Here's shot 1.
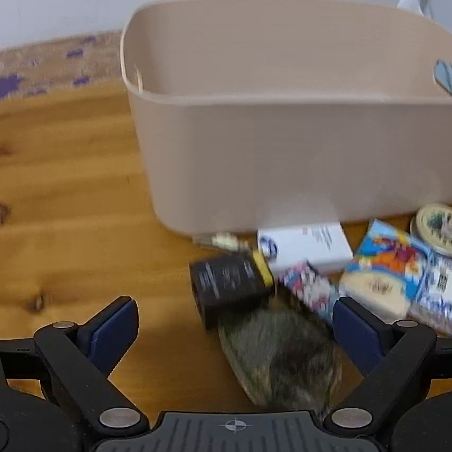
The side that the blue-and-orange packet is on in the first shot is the right.
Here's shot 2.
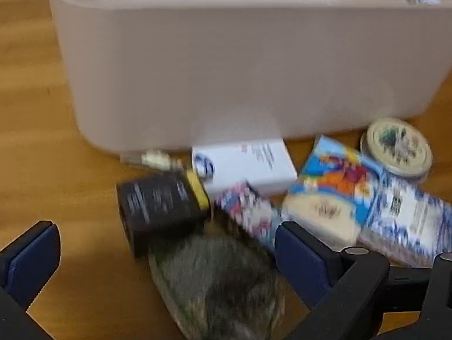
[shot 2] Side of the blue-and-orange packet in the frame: right.
